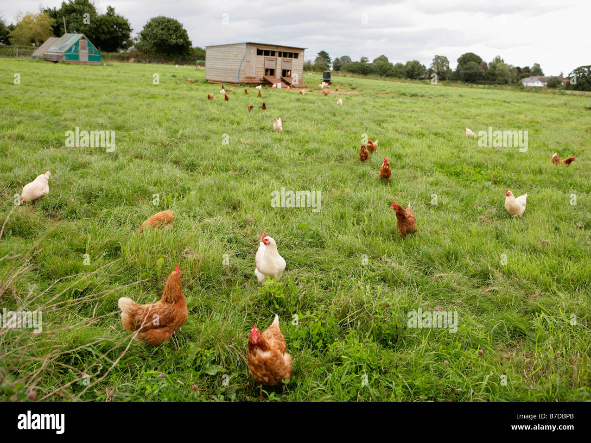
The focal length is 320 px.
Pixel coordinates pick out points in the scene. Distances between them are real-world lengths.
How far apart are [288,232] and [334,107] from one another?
36.6 ft

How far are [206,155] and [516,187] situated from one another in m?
6.32

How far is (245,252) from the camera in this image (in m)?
3.84

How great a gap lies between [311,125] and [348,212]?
20.9 ft

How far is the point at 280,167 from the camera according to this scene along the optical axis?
260 inches

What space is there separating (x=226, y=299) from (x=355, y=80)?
3479cm

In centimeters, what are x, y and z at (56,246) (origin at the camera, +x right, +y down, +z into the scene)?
(-246, 26, 328)

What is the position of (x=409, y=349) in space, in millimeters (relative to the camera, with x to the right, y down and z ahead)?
(909, 1017, 2525)

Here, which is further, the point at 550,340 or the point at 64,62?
the point at 64,62

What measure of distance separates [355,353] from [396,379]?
1.04 feet

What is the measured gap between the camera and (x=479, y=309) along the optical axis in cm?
307

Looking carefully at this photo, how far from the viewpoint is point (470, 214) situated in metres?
5.04

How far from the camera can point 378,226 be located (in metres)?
4.37

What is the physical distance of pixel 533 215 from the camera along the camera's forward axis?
484cm

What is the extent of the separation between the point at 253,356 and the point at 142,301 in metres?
1.28

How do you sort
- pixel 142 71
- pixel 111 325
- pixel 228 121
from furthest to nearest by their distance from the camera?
pixel 142 71 > pixel 228 121 > pixel 111 325

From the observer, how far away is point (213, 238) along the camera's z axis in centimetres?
382

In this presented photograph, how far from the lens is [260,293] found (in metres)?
3.00

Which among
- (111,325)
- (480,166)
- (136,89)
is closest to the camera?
(111,325)

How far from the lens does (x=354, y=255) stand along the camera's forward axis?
3.85m

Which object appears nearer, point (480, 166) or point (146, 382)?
point (146, 382)

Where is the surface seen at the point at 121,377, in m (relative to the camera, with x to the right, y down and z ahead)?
(-1.15, 1.04, 2.11)
